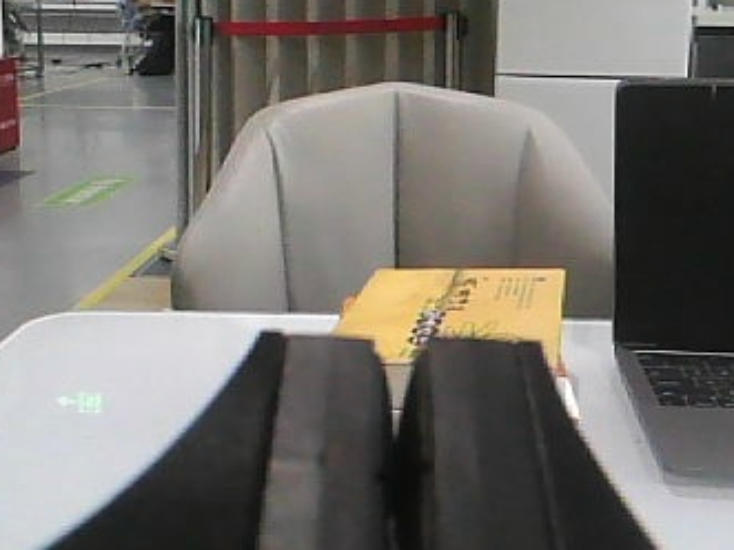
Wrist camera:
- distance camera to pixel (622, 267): 824 mm
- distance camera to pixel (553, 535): 85 mm
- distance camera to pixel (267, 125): 1203 mm
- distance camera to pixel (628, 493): 625 mm
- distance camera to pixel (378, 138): 1205 mm
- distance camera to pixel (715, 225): 814 mm
